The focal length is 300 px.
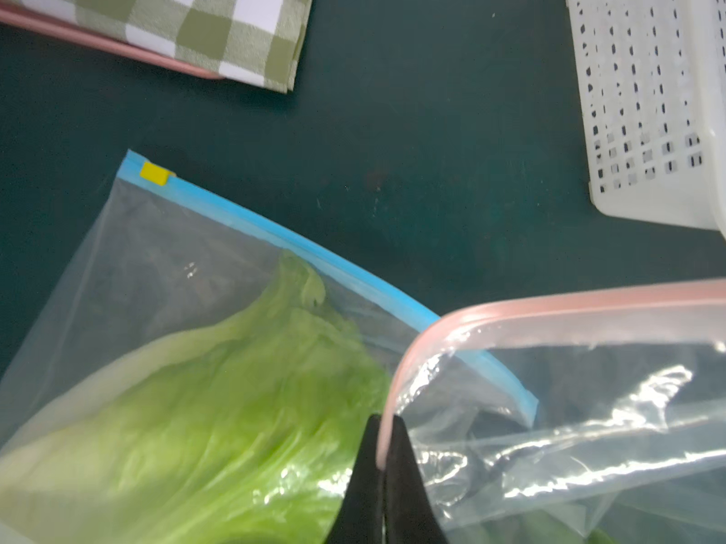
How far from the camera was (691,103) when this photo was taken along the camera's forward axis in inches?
5.47

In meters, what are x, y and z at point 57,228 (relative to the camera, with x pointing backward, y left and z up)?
(-0.179, 0.167, 0.023)

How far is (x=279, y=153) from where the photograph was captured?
0.650ft

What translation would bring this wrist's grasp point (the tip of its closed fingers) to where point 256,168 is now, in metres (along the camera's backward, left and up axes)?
(-0.099, 0.074, 0.109)

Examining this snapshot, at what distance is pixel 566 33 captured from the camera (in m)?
0.235

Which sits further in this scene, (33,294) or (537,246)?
(537,246)

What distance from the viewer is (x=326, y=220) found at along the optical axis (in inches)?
8.02

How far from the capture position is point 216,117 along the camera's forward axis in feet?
0.629

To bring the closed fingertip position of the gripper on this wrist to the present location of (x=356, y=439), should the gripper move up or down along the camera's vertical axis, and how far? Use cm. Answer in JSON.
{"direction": "down", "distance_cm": 1.8}

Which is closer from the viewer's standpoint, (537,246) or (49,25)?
(49,25)

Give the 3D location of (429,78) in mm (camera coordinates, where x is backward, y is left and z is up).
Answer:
(-215, -49, 132)

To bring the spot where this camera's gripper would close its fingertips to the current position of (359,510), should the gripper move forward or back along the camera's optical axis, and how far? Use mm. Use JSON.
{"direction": "back", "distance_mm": 33}

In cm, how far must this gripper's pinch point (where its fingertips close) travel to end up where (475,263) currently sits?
15.8

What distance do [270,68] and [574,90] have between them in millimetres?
238

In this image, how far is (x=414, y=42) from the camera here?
0.699 feet

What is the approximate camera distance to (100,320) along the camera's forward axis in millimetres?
182

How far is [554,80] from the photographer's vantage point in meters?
0.234

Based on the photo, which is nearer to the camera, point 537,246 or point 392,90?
point 392,90

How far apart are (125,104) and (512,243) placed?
0.266m

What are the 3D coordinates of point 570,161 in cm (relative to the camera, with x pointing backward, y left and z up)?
(-23.7, -17.1, 8.5)

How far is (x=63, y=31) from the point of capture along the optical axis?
0.165 m

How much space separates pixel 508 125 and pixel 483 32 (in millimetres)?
68

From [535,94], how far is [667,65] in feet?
0.291

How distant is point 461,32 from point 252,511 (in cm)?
29.5

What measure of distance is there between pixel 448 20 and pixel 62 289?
0.295 meters
